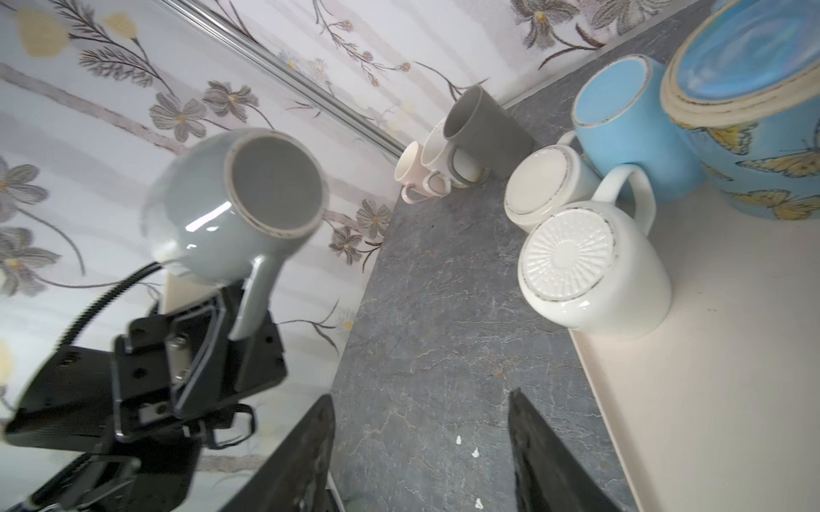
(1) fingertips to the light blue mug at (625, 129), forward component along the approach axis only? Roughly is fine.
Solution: 167 mm from the fingertips.
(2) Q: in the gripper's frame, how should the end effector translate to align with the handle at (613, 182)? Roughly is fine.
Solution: Roughly 148 mm right and 32 mm up.
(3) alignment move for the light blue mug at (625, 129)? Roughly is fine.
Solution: Shift 153 mm right and 66 mm up.
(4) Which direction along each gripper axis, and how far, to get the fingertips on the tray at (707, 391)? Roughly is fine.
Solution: It's 194 mm right, 79 mm down and 72 mm forward.
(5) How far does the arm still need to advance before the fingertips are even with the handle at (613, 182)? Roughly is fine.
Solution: I'd say 156 mm.
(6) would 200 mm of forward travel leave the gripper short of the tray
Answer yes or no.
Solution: no
